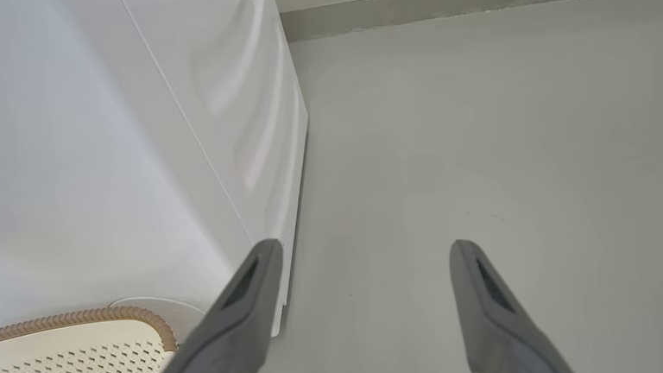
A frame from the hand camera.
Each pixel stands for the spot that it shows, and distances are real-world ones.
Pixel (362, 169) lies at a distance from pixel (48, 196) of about forty-four centimetres.
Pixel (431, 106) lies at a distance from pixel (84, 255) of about fifty-eight centimetres.
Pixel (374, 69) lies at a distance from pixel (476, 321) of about eighty-four centimetres.
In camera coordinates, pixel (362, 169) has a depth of sixty-seven centimetres.
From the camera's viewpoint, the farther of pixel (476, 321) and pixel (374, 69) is pixel (374, 69).
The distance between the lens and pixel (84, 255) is thirty-six centimetres.
